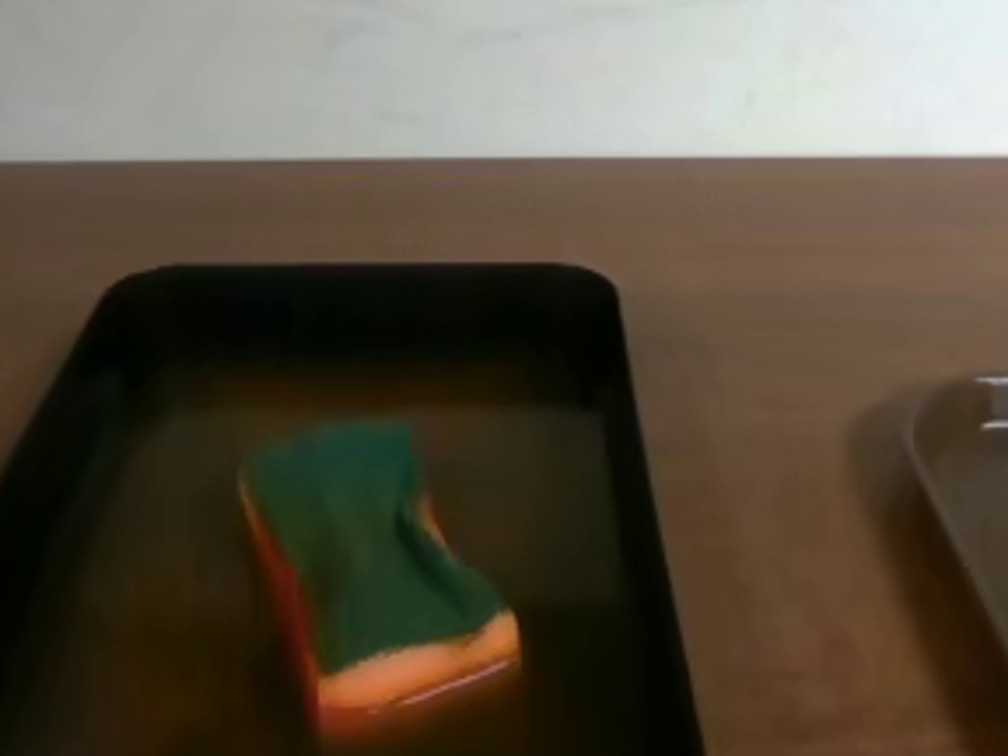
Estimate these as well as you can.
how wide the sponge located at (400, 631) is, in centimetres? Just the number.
5
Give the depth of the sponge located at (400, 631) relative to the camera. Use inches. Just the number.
12
